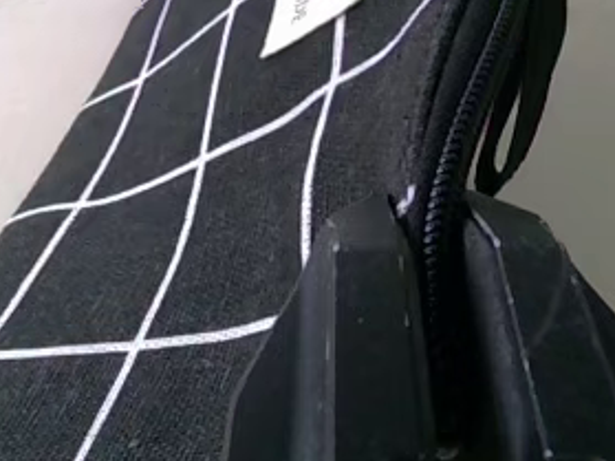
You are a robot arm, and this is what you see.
<question>How much more depth does the black white-gridded fabric pouch at (289, 76) have than the spot at (481, 400)?</question>
<answer>approximately 81 mm</answer>
<question>Compared with the spot at (261, 422), is the spot at (159, 329) closer to the camera? Yes or no?</question>
<answer>no</answer>
<question>Give me the range from the camera to the spot at (259, 73).</question>
<answer>approximately 165 mm</answer>
